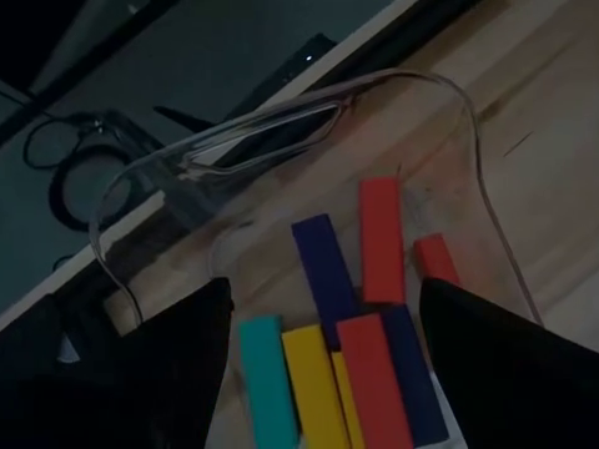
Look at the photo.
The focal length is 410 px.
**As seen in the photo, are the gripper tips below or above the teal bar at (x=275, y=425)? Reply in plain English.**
The gripper tips appear above the teal bar at (x=275, y=425) in the photo.

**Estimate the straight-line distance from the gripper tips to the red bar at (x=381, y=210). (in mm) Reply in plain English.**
The red bar at (x=381, y=210) is 143 mm away.

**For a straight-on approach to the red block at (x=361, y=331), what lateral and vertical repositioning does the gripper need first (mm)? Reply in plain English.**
25 mm right and 72 mm down in the gripper frame.

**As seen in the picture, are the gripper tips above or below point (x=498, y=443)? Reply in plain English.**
The gripper tips appear above point (x=498, y=443) in the picture.

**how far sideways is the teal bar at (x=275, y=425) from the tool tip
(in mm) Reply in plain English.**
Something like 22 mm left.

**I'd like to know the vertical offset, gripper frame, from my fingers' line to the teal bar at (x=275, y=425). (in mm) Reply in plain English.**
Nudge it 129 mm down.

